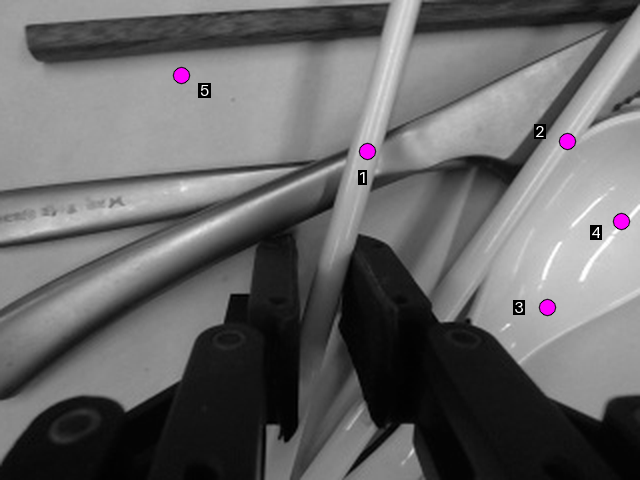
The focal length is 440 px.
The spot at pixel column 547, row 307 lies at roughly ten centimetres from the camera.
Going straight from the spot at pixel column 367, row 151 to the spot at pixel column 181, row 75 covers five centimetres.
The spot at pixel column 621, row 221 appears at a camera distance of eleven centimetres.
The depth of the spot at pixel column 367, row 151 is nine centimetres.
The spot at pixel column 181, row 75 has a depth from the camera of ten centimetres.
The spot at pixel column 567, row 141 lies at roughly ten centimetres from the camera.
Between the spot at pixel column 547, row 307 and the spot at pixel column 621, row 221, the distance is three centimetres.
